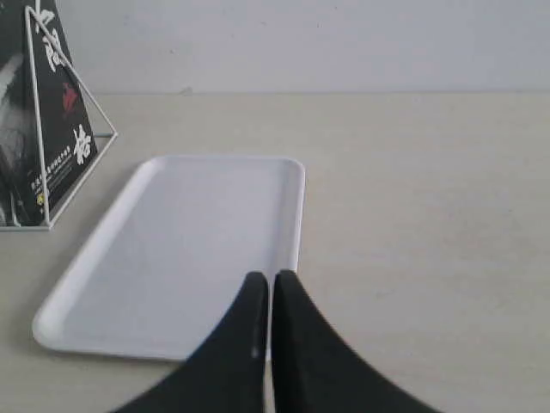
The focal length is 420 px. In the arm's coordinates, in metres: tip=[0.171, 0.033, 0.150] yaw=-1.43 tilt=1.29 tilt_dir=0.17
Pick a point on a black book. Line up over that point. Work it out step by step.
Black book: pixel (59, 129)
Where the gripper would land: below the image
Gap right in the image ≈ -0.238 m
Gap up in the image ≈ 0.329 m
Image right, in the arm's axes = (cos(yaw), sin(yaw)) = (cos(-1.43), sin(-1.43)) = (0.140, -0.990)
Image up, in the arm's axes = (-sin(yaw), cos(yaw)) = (0.990, 0.140)
Move = gap right · image right + gap up · image up = -0.238 · (0.140, -0.990) + 0.329 · (0.990, 0.140) = (0.292, 0.282) m
Goal = tip + move = (0.171, 0.033) + (0.292, 0.282) = (0.463, 0.315) m
Distance to move = √(0.292² + 0.282²) = 0.406 m
Lined up already (within 0.02 m)? 0.406 ≥ 0.02, so no
